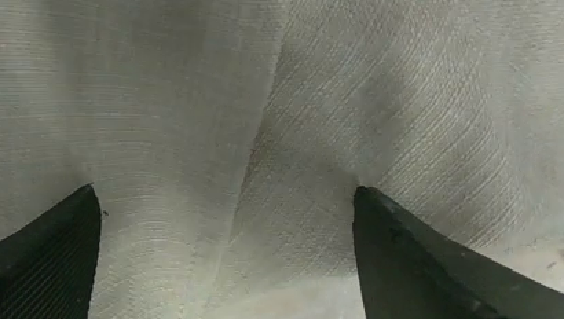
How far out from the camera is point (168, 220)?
0.571ft

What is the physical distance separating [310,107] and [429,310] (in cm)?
7.2

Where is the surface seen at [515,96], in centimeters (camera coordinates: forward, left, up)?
(15.5, -5.8, 1.6)

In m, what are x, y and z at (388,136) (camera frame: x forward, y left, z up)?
(0.158, -0.027, 0.006)

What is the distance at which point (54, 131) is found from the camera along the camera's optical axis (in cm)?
15.8

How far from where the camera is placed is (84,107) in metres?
0.156

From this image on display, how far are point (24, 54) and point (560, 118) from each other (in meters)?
0.140

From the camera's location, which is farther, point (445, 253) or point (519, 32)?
point (519, 32)

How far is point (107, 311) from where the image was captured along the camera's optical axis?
0.186 m

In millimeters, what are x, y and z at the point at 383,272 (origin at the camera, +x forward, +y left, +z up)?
(124, -20, -23)

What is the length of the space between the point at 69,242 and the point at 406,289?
0.065 meters

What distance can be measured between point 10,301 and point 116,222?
0.089 meters

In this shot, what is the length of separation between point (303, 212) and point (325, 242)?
0.046ft

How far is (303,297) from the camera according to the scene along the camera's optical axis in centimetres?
21.6

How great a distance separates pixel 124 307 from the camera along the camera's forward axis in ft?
0.611

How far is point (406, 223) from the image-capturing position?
0.120 meters

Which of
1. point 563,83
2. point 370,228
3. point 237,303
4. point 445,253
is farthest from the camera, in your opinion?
point 237,303

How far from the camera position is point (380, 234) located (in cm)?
12.6

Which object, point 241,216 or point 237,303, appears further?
point 237,303

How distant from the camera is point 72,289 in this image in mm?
118

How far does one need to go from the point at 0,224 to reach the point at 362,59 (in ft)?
0.370

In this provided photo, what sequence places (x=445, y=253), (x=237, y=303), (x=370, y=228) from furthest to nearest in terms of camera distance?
(x=237, y=303), (x=370, y=228), (x=445, y=253)
